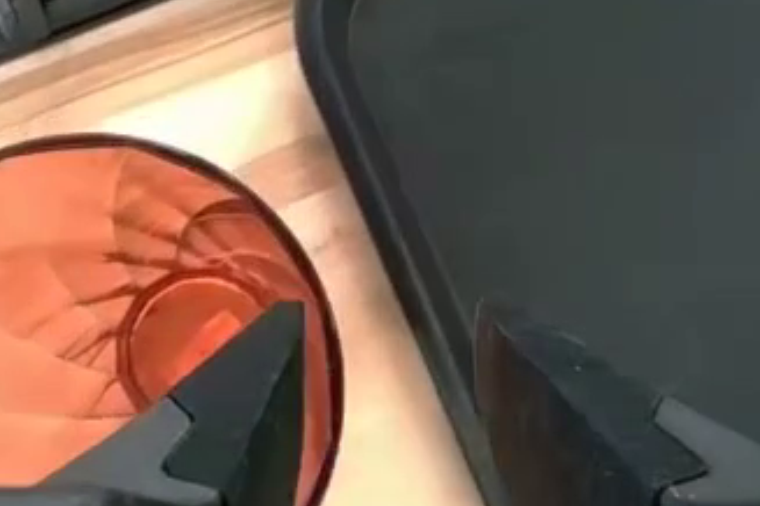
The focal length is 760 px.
The gripper's remaining advance to be level with the tray seen at (684, 26) is 22cm.
To be in line with the tray seen at (684, 26), the fingertips should slide 13cm to the right.
In the gripper's frame, the tray seen at (684, 26) sits relative to its pointing line, up or down, at 2cm up.
